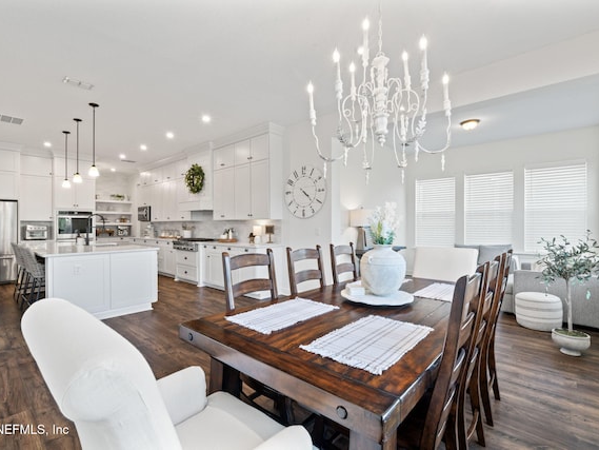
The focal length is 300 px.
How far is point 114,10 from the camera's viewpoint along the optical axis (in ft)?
7.25

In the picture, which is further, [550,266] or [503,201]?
[503,201]

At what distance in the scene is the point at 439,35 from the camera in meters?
2.62

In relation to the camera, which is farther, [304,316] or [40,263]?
[40,263]

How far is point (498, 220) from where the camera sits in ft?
19.4

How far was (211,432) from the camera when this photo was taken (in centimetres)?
105

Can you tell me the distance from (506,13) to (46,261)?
5.06 meters

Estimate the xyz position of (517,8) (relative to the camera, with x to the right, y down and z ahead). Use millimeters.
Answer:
(1617, -1604, 2314)

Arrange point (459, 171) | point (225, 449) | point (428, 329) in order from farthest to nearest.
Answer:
1. point (459, 171)
2. point (428, 329)
3. point (225, 449)

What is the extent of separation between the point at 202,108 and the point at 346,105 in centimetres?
201

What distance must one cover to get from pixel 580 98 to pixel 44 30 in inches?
225

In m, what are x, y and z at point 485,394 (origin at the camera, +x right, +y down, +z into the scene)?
(1.11, 1.01, 1.85)

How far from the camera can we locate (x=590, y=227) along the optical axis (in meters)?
5.04

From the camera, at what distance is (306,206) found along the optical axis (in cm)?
473

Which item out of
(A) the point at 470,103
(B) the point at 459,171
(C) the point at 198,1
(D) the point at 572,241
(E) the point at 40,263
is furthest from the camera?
(B) the point at 459,171

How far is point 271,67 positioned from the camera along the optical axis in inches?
122

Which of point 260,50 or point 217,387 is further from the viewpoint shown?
point 260,50

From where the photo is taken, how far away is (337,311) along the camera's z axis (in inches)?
66.5

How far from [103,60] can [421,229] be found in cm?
636

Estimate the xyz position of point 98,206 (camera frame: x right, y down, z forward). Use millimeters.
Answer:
(-5584, -525, 8246)

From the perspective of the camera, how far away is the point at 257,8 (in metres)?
2.24

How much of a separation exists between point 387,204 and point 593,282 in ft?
10.4

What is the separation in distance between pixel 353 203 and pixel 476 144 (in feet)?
9.71
